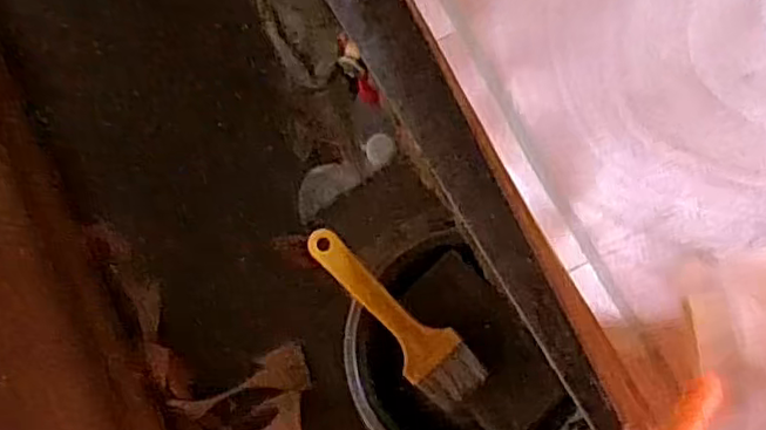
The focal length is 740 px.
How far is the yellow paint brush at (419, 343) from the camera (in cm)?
54.5
